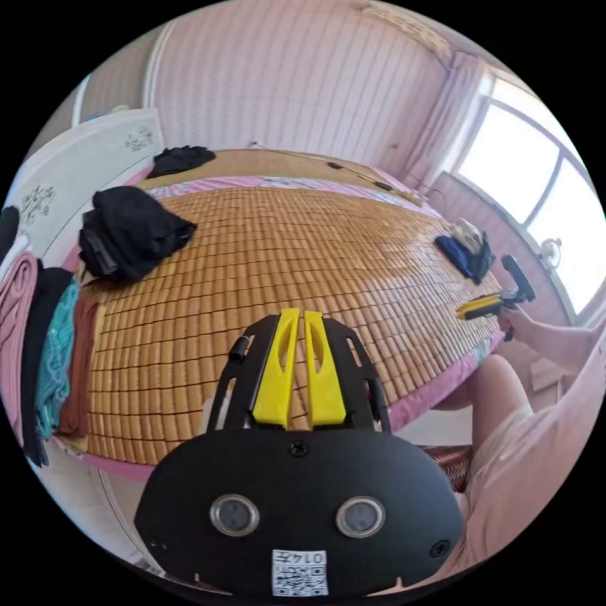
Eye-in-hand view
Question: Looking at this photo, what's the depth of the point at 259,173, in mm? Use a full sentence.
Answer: The point at 259,173 appears at a camera distance of 747 mm.

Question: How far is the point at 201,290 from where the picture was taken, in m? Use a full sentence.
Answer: From the lens, the point at 201,290 is about 0.313 m away.

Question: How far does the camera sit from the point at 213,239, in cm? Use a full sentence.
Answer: From the lens, the point at 213,239 is about 40.0 cm away.

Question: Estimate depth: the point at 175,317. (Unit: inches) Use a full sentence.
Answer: From the viewpoint of this photo, the point at 175,317 is 10.7 in away.

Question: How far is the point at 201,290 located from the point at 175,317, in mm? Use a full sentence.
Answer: The distance from the point at 201,290 to the point at 175,317 is 73 mm.

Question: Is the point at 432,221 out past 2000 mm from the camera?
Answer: no

